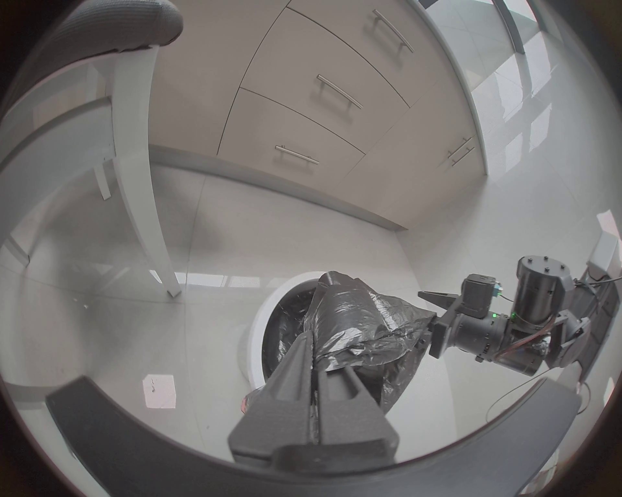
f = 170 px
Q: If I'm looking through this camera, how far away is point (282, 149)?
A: 44.7cm
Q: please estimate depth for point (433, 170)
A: 63.1cm
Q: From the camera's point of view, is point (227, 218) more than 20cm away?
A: yes
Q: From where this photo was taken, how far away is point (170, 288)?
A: 26.6cm
